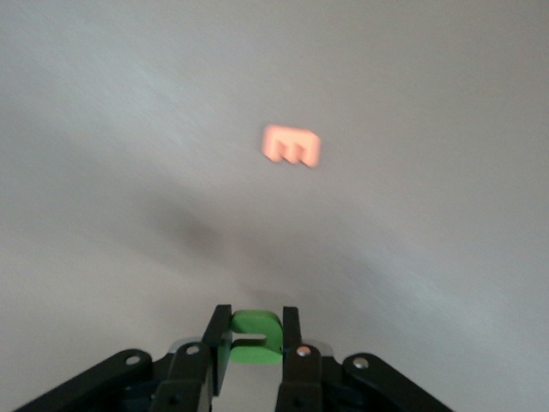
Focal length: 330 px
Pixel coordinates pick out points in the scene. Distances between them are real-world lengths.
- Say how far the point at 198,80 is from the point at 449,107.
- They're about 6.7 inches apart.
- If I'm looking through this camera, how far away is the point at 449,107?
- Approximately 9.0 inches.
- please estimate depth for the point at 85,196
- Around 8.1 inches.
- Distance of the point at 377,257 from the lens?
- That's 9.2 inches.
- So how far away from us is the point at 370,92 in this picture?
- It's about 8.7 inches away.
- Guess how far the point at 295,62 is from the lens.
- Around 8.3 inches.
